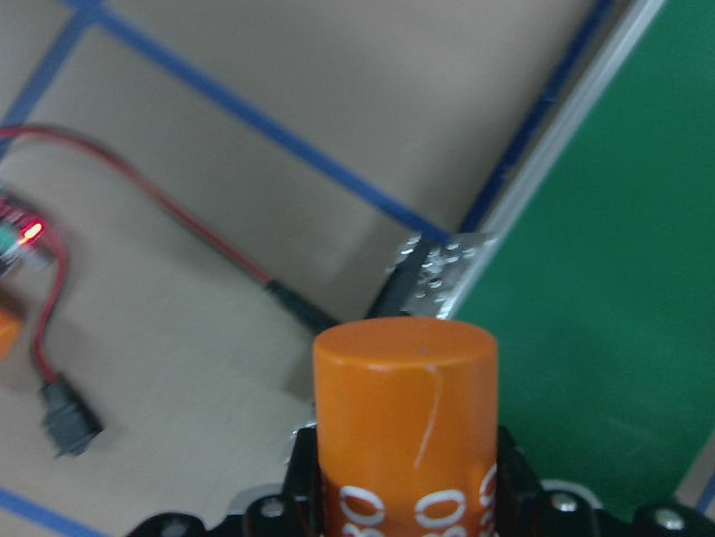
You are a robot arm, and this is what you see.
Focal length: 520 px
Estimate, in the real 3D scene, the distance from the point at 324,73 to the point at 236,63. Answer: 4.8 cm
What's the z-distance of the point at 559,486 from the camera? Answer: 12.3 cm
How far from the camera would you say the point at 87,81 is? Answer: 27.0 cm
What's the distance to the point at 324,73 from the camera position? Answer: 28.8 cm
